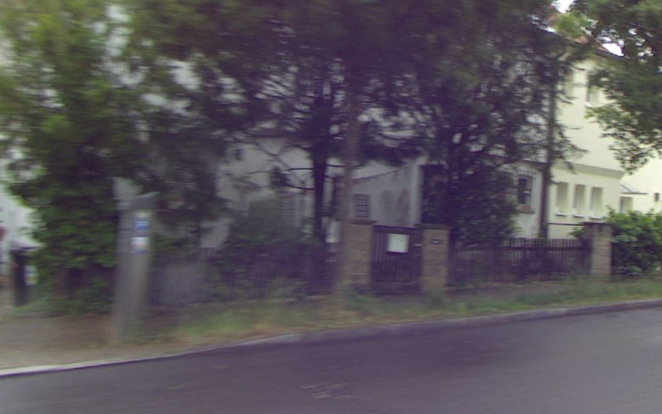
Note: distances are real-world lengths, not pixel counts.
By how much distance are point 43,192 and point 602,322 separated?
7.71m

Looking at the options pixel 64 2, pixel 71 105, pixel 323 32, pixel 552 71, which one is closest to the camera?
pixel 323 32

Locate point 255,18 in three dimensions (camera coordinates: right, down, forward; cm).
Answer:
(-80, -195, 751)

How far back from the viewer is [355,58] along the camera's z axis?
8419 millimetres

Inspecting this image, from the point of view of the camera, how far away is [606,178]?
18192 millimetres

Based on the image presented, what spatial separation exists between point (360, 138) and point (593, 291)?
165 inches

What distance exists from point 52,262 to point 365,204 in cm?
699

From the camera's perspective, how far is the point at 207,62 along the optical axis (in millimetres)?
9870

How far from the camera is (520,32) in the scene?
39.3ft

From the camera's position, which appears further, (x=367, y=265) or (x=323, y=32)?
(x=367, y=265)

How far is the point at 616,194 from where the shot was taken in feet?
69.0

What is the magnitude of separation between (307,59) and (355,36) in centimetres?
175

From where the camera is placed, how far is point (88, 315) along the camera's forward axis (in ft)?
34.6

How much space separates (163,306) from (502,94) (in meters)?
6.54

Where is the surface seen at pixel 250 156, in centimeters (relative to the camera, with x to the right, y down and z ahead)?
(-157, -98, 1389)

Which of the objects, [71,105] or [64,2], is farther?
[64,2]

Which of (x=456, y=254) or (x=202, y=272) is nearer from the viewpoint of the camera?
(x=202, y=272)

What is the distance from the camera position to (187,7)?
7.22 m

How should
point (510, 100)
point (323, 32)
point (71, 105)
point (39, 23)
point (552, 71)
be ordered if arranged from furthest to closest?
1. point (510, 100)
2. point (552, 71)
3. point (71, 105)
4. point (39, 23)
5. point (323, 32)

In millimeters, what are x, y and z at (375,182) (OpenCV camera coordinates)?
(1022, -538, 15684)

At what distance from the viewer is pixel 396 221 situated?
1608 cm

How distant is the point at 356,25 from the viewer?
26.1 feet

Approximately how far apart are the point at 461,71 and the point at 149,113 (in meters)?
4.42
